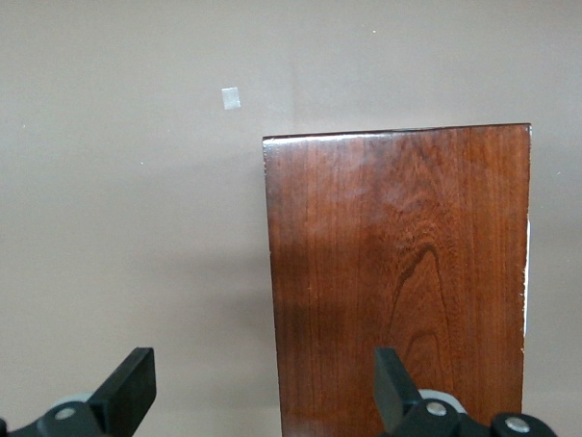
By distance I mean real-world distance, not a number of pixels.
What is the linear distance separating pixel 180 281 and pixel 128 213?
0.435 feet

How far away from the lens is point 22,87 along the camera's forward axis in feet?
1.792

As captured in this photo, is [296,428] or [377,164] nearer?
[377,164]

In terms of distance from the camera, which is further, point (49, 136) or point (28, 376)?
point (28, 376)

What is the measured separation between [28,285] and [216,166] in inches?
14.12

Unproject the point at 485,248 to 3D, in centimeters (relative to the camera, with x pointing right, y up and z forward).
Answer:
(19.3, -3.0, 36.9)

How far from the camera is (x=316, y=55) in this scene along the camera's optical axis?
0.544 metres

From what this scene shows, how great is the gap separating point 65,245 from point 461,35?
2.222 ft

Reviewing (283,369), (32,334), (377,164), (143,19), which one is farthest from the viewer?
(32,334)

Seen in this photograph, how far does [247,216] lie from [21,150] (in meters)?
0.356

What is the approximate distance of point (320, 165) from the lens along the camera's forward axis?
356 millimetres

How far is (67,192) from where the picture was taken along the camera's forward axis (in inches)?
22.31

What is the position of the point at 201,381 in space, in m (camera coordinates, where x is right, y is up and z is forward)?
(-0.147, -0.268, 0.607)

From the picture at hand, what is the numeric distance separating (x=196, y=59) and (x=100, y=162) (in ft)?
0.696

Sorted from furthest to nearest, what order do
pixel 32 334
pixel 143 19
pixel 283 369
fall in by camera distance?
pixel 32 334
pixel 143 19
pixel 283 369

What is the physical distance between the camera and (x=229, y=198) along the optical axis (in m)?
0.570

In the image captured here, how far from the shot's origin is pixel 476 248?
36.9cm

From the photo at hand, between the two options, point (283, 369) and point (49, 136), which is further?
point (49, 136)

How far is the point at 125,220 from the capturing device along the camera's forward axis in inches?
22.55

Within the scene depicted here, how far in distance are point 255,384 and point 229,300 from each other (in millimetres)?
148

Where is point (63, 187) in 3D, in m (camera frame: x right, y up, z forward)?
(-0.350, 0.048, 0.566)

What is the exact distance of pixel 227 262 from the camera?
1.909 ft

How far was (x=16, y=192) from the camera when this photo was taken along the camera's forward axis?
56.6 centimetres
